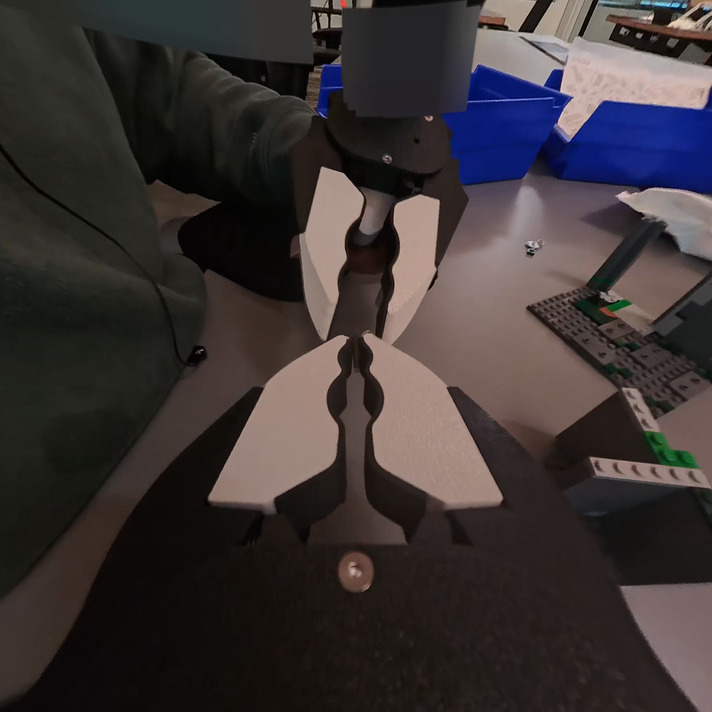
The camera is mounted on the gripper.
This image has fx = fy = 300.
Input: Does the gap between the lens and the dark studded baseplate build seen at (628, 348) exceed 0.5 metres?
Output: no
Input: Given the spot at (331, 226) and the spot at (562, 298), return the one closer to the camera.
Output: spot at (331, 226)
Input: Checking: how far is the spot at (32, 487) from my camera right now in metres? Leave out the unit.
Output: 0.127
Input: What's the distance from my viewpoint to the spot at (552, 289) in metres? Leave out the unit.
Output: 0.313
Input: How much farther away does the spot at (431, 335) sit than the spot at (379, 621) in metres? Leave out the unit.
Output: 0.218
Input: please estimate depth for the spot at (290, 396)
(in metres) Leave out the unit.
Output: 0.092
